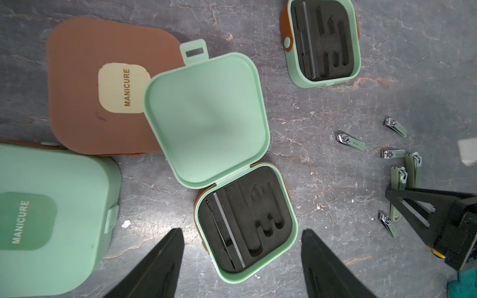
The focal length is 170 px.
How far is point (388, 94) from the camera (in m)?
0.276
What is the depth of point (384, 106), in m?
0.273
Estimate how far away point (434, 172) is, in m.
0.311
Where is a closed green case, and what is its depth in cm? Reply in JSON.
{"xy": [66, 181], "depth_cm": 13.2}
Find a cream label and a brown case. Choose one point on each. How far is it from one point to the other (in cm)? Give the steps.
Cream label: pixel (124, 88), depth: about 14.4 cm
Brown case: pixel (84, 59), depth: about 13.5 cm
Difference in the image plane: about 3.3 cm
Depth difference = 14.4 - 13.5 = 0.9 cm
Straight-line distance = sqrt(difference in the image plane^2 + depth difference^2) = sqrt(3.3^2 + 0.9^2) = 3.4 cm
